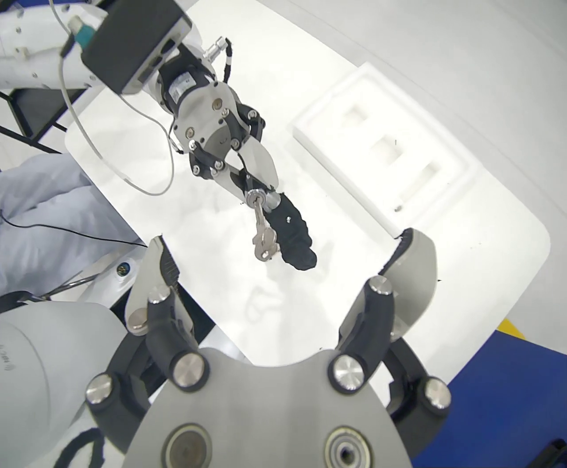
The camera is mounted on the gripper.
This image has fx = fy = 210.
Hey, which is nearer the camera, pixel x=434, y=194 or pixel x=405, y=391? Pretty sure it's pixel x=405, y=391.
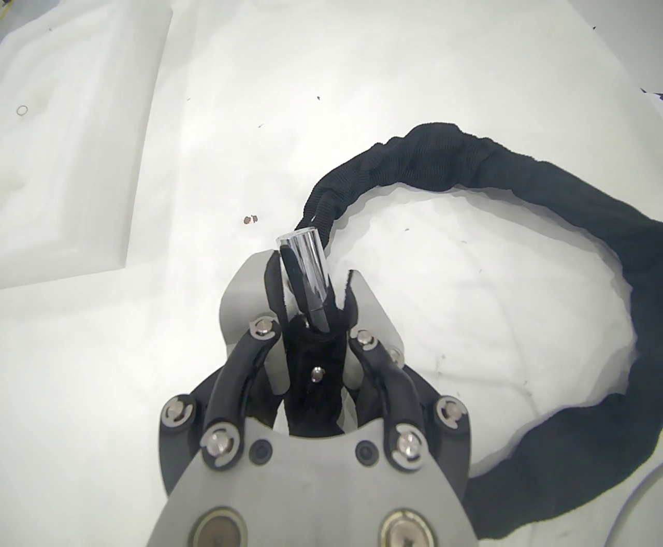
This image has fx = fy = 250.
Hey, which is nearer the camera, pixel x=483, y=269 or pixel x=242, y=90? Pretty sure it's pixel x=483, y=269.
